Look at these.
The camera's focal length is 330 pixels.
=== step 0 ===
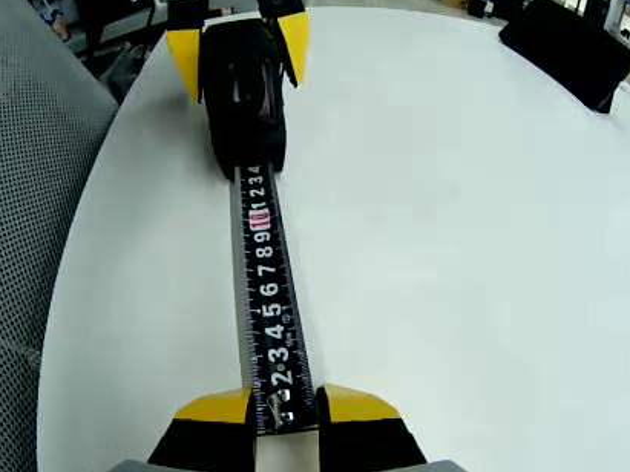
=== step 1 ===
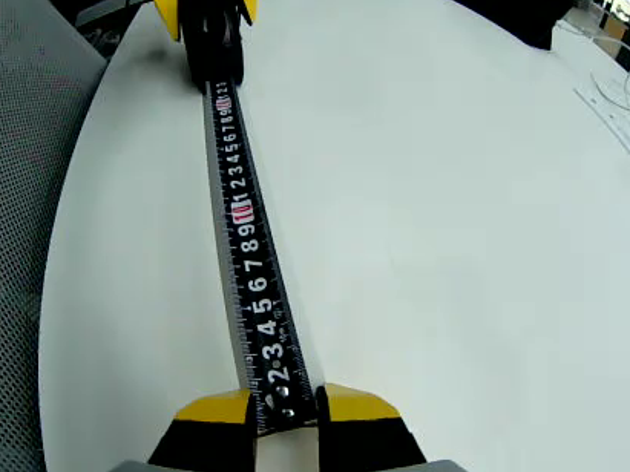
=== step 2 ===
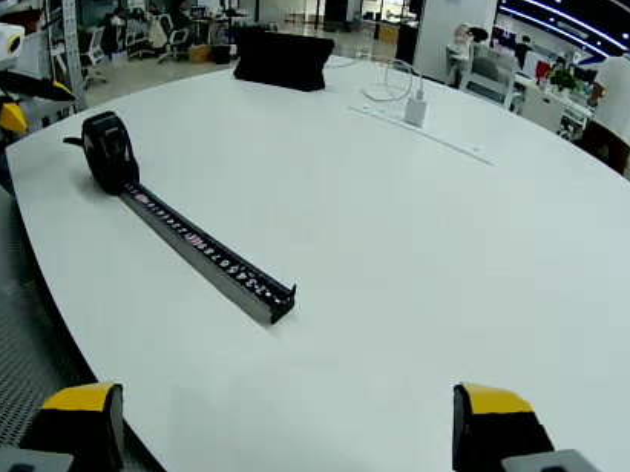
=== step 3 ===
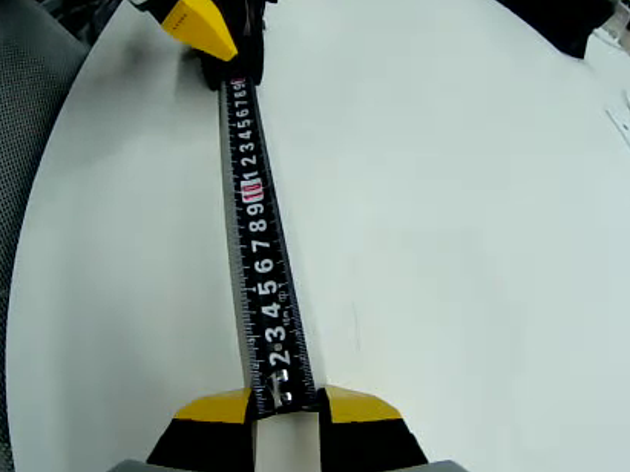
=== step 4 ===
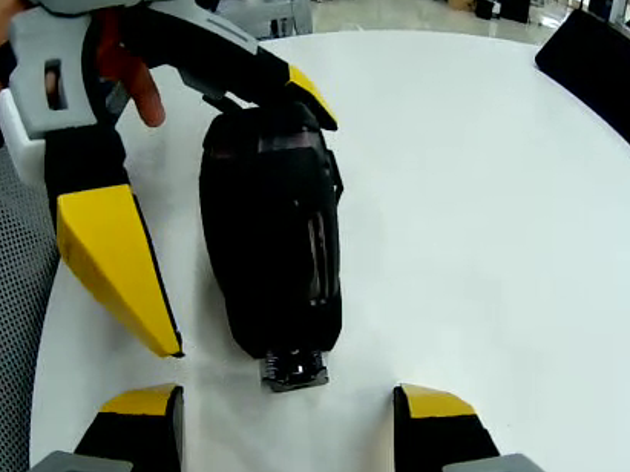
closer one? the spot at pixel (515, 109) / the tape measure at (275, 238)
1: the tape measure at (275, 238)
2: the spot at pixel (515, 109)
1: the tape measure at (275, 238)
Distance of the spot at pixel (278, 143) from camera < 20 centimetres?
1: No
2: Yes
2: Yes
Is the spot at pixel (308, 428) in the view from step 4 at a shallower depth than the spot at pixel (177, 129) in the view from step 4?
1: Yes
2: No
1: Yes
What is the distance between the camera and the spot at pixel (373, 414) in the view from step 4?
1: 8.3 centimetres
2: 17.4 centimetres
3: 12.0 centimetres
3: 12.0 centimetres
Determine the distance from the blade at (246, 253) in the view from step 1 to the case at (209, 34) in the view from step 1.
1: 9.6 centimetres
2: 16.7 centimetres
2: 16.7 centimetres
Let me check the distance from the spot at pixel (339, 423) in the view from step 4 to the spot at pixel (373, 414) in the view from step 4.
1.5 centimetres
